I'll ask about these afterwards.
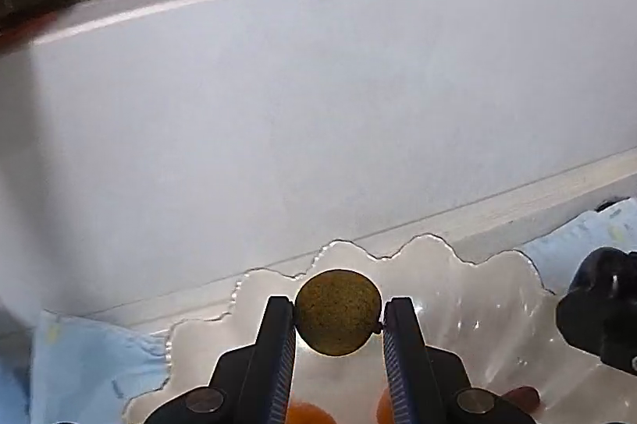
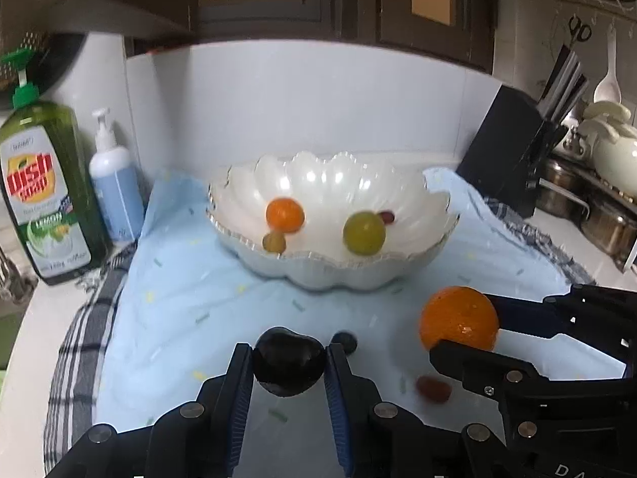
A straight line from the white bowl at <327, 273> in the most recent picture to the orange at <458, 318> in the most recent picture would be 131 millimetres long.
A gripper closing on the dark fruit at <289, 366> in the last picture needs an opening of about 28 millimetres.
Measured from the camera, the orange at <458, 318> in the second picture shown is 133 millimetres away.
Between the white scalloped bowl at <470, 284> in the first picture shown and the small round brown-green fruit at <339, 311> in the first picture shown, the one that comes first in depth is the small round brown-green fruit.
